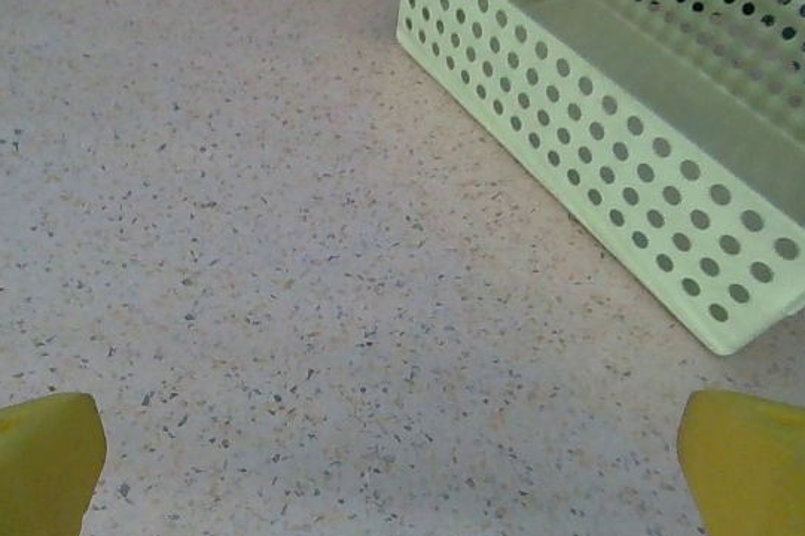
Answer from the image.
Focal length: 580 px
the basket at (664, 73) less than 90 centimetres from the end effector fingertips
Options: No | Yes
Yes

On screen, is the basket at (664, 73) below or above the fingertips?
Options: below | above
above

